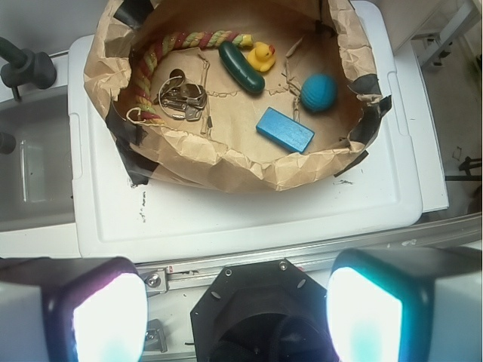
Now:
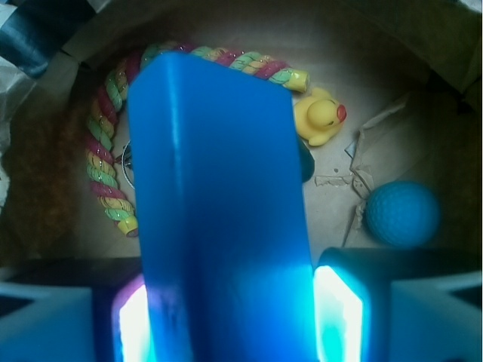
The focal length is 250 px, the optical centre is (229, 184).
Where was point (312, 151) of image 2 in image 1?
[263, 76]
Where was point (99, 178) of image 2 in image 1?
[147, 109]
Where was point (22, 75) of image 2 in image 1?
[130, 30]
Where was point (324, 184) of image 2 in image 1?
[275, 93]
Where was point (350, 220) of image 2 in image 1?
[293, 108]
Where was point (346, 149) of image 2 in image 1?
[282, 73]
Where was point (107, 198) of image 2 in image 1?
[153, 119]
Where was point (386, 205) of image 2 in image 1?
[305, 87]
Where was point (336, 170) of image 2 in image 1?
[279, 85]
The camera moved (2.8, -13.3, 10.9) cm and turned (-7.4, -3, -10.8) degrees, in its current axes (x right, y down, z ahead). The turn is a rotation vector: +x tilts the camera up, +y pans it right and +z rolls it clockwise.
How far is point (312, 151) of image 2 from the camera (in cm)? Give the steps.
In image 1: (263, 76)
Lens distortion: small
Corrected for the turn = (263, 76) rotated by (7.4, 3, 10.8) degrees = (304, 44)
Shift in y = 44 - 151 = -107 px
Pixels from centre = 44 - 184 = -140 px
Depth = (focal length * move down - pixels from centre * move ahead) / shift = (250 * (-13.3) - (-140) * 10.9) / (-107) = (-3325 - (-1526)) / (-107) = -1799 / (-107) = 16.8 cm
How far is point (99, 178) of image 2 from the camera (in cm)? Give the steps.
In image 1: (147, 109)
Lens distortion: small
Corrected for the turn = (147, 109) rotated by (7.4, 3, 10.8) degrees = (176, 60)
Shift in y = 60 - 178 = -118 px
Pixels from centre = 60 - 184 = -124 px
Depth = (focal length * move down - pixels from centre * move ahead) / shift = (250 * (-13.3) - (-124) * 10.9) / (-118) = (-3325 - (-1351.6)) / (-118) = -1973.4 / (-118) = 16.7 cm
